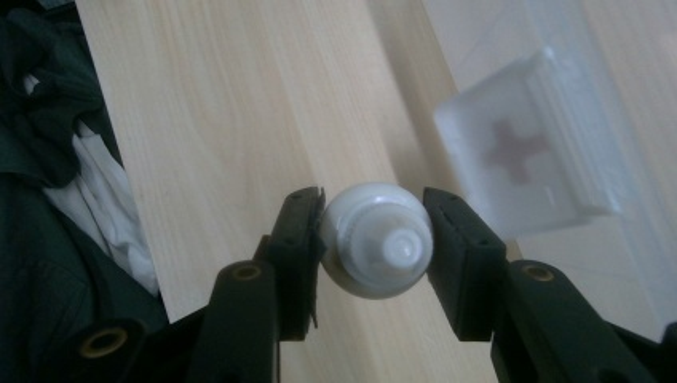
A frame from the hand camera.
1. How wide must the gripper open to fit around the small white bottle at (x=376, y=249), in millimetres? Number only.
27
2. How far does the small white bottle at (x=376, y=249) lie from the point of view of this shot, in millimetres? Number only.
77
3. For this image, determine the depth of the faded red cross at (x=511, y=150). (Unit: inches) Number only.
6
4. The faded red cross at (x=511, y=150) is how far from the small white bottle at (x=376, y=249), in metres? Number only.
0.10
